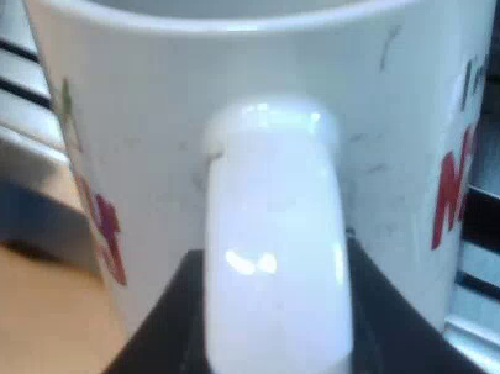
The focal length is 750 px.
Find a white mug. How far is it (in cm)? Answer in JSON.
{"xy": [303, 48], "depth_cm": 10.3}
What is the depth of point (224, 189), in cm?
9.6
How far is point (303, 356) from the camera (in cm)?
8.2
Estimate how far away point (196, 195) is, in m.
0.119
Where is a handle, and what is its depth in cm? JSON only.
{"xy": [278, 291], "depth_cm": 8.4}
